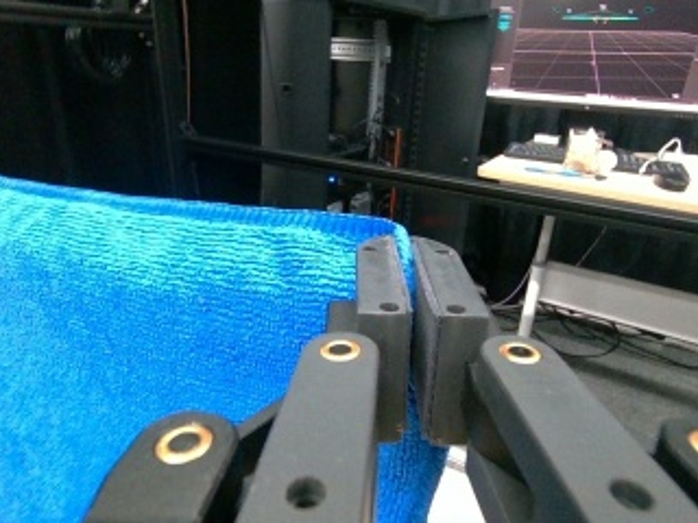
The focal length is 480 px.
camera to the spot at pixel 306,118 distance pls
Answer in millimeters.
1461 mm

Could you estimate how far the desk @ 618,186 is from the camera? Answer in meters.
1.00 m

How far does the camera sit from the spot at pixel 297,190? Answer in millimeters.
1505 mm

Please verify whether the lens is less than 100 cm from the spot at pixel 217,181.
no

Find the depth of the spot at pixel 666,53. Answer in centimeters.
116 cm

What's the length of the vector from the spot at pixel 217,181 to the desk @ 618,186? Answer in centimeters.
111 cm

